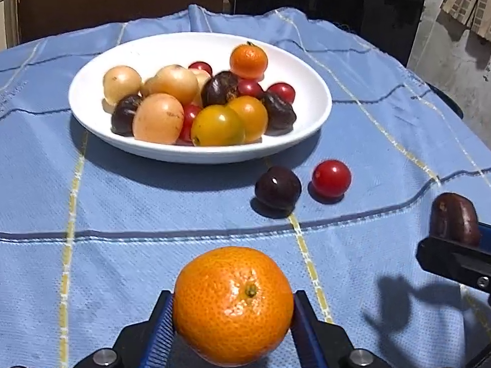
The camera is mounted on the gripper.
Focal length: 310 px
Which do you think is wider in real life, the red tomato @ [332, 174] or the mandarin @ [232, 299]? mandarin
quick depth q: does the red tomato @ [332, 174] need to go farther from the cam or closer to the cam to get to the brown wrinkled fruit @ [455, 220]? closer
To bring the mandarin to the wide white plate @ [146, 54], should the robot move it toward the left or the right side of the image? left
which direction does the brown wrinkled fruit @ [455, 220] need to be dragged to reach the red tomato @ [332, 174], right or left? left
